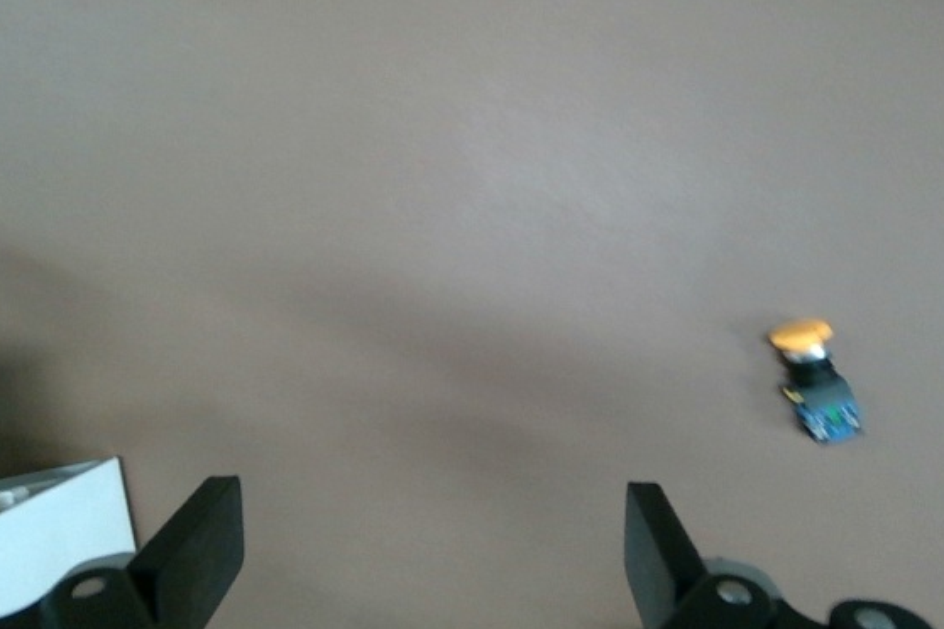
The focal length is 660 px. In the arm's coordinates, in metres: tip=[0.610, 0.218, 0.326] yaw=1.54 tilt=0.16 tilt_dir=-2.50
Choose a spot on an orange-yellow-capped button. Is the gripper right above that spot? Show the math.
Orange-yellow-capped button: pixel (804, 333)
Going straight down, the gripper lands at: (508, 341)
Gap right in the image: about 0.205 m
Gap up in the image: about 0.006 m
Image right, in the arm's axes = (cos(yaw), sin(yaw)) = (cos(1.54), sin(1.54)) = (0.031, 1.000)
Image up, in the arm's axes = (-sin(yaw), cos(yaw)) = (-1.000, 0.031)
Move = gap right * image right + gap up * image up = 0.205 * (0.031, 1.000) + 0.006 * (-1.000, 0.031) = (0.000, 0.205) m
New position = tip + move = (0.610, 0.218) + (0.000, 0.205) = (0.610, 0.423) m
Length of the move = sqrt(0.000^2 + 0.205^2) = 0.205 m
Lined up (within 0.02 m)? 0.205 >= 0.02, so no
